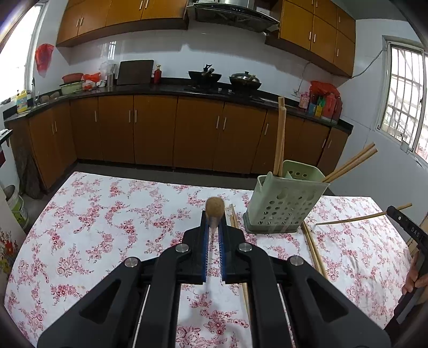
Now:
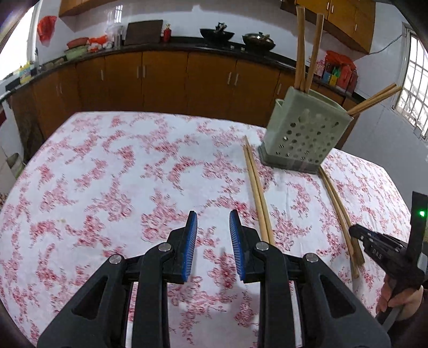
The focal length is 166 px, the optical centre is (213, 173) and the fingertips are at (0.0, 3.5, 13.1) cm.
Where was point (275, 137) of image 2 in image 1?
[257, 212]
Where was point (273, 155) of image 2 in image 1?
[255, 225]
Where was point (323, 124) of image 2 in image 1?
[300, 196]
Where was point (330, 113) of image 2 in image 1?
[306, 186]
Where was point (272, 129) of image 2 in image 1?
[254, 204]
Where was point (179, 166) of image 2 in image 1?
[175, 242]
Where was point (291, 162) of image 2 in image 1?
[272, 228]
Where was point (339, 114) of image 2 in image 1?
[315, 185]
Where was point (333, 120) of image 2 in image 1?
[310, 190]
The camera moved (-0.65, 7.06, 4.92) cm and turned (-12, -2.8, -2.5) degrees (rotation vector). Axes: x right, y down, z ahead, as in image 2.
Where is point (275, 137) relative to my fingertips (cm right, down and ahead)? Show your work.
Match in image 1: (257, 212)
Lens distortion: too large to triangulate
Depth by eye: about 24.7 cm
Right of the camera: about 10.0 cm
Down from the camera: about -5.8 cm
Offset = (right, down, depth) - fingertips = (10.0, -5.8, 24.7) - (0.0, 3.5, 13.1) = (10.0, -9.3, 11.6) cm
Is that point where the fingertips would close? no
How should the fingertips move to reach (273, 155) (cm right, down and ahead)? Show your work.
Match in image 1: (255, 225)
Lens distortion: too large to triangulate
Depth by eye: about 27.1 cm
Right of the camera: about 10.3 cm
Down from the camera: about -3.2 cm
Offset = (right, down, depth) - fingertips = (10.3, -3.2, 27.1) - (0.0, 3.5, 13.1) = (10.3, -6.7, 14.0) cm
Is that point where the fingertips would close? no
